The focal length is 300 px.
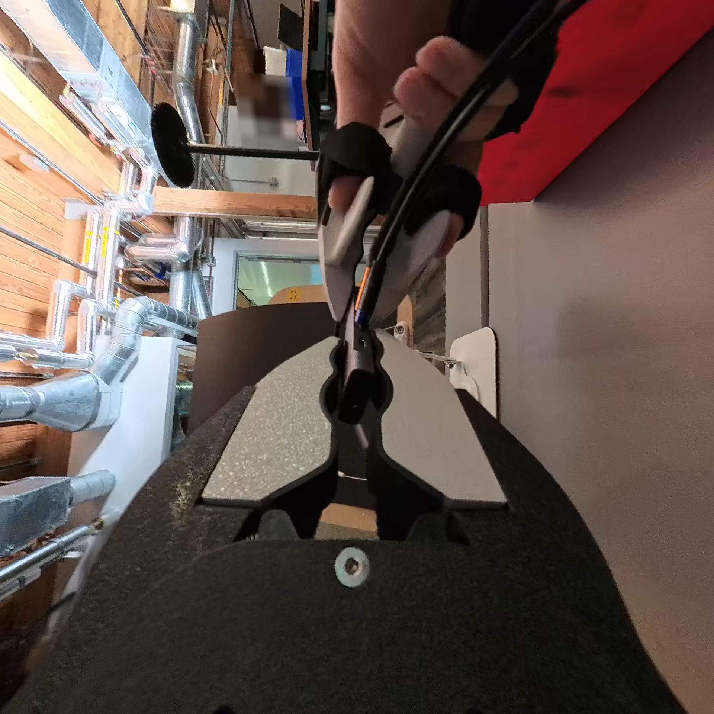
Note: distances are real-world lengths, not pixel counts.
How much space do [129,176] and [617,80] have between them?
3566mm

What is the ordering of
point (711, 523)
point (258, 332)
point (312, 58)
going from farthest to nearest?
point (312, 58) > point (258, 332) > point (711, 523)

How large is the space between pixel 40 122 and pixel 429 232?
310.7cm

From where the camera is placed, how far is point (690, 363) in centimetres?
18.8

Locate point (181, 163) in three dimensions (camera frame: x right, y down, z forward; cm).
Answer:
(-103.3, -114.0, 176.4)

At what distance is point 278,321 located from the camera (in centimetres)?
47.5

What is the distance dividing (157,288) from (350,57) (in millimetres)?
4705

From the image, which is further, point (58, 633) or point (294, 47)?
point (58, 633)

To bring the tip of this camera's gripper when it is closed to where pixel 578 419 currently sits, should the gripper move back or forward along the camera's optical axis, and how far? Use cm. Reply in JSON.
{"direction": "forward", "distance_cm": 12.9}

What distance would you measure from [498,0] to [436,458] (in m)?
0.15

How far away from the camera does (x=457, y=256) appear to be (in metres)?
0.57

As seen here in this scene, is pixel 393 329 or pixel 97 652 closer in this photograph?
pixel 97 652

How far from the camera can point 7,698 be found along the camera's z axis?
90.33 inches

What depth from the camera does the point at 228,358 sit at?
1.732 feet

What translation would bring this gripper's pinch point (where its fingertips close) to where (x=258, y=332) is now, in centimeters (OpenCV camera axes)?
(-16.1, -3.2, 34.9)

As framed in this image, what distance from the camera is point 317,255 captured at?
421.3 cm

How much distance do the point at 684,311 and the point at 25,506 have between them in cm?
283.0

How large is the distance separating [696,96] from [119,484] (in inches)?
136.04

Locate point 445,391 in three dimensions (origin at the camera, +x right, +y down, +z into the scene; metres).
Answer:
(0.028, 0.011, 0.094)

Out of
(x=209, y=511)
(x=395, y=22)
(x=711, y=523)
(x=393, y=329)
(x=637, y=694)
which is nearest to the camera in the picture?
(x=637, y=694)

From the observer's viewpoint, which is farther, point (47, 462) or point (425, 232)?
point (47, 462)

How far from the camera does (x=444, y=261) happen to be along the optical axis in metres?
2.71

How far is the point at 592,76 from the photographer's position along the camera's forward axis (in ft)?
0.67

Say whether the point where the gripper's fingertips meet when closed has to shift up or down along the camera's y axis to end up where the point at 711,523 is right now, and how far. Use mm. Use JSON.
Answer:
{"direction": "down", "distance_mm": 105}

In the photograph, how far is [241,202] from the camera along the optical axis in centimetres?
285.3

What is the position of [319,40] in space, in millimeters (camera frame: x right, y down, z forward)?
(-239, -2006, 1900)

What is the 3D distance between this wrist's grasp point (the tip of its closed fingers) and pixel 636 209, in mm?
251
